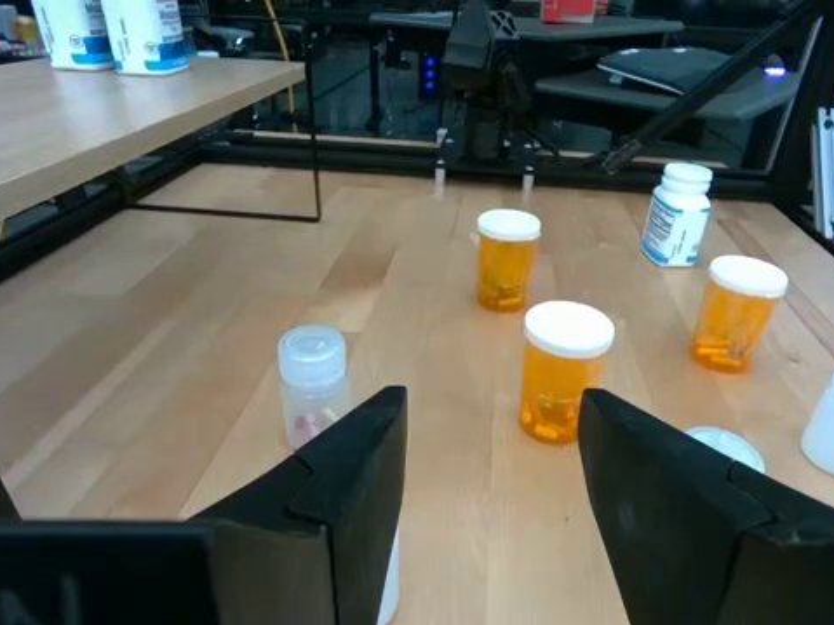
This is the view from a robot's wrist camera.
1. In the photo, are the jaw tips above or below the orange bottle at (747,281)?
below
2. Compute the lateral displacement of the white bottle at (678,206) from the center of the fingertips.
7 in right
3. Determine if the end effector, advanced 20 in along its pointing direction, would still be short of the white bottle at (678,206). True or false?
false
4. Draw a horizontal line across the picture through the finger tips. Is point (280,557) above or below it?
below
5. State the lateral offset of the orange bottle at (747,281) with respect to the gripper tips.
7 in right
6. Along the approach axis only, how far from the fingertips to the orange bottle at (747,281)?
9 in
